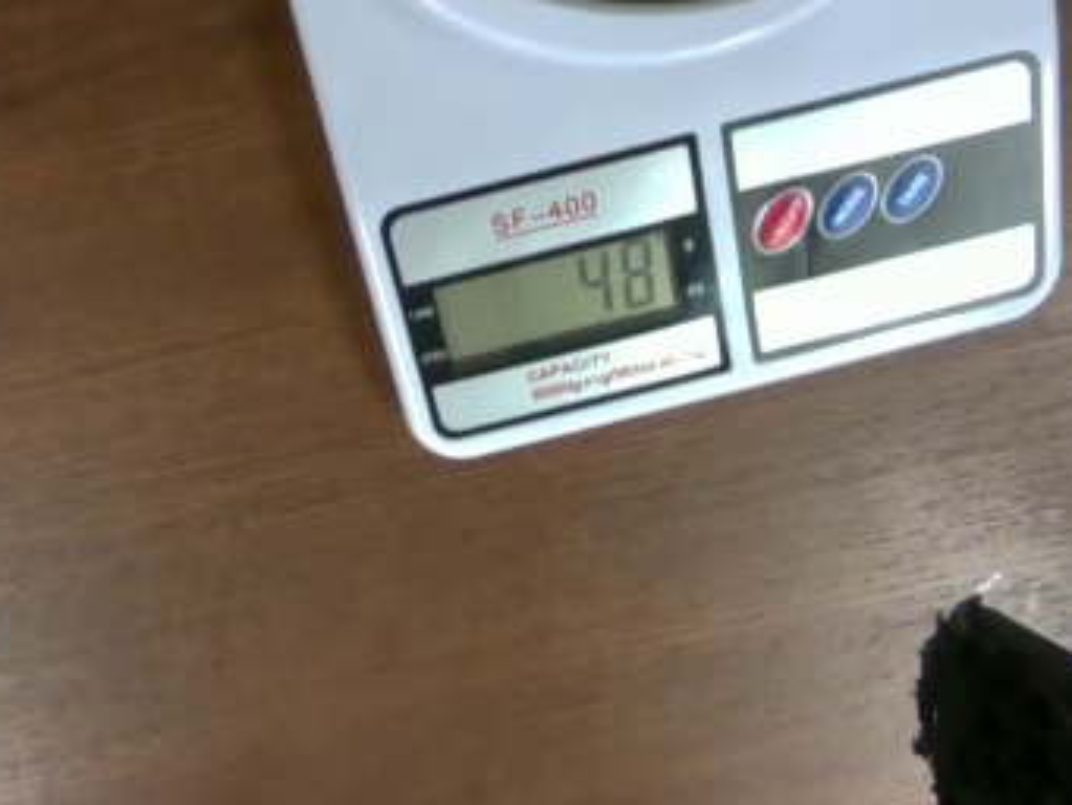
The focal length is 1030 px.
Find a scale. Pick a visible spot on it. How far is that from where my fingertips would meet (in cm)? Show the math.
Where the fingertips would meet: at (454, 652), depth ≈ 9.5 cm
Scale: at (696, 158), depth ≈ 21.4 cm
Ahead = object depth - fingertip depth = 21.4 - 9.5 = 11.9 cm
Right of the fingertips ≈ 4.9 cm
Down from the fingertips ≈ -6.1 cm
Straight-line distance = √(ahead² + right² + down²) = √(11.9² + 4.9² + (-6.1)²) = 14.2 cm
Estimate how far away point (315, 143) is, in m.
0.231
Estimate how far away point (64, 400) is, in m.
0.242
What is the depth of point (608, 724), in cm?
27.0
